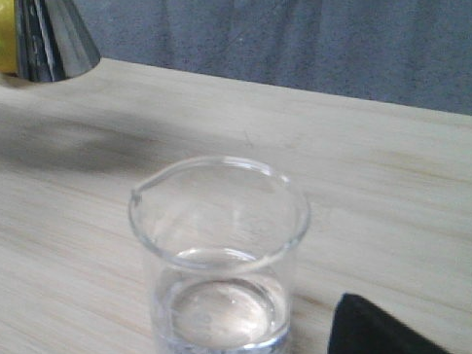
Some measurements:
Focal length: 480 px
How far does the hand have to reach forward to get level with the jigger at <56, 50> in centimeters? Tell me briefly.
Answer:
13.8 cm.
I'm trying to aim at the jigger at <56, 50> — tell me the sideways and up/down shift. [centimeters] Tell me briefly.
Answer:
About 5.2 cm to the left and 5.8 cm up.
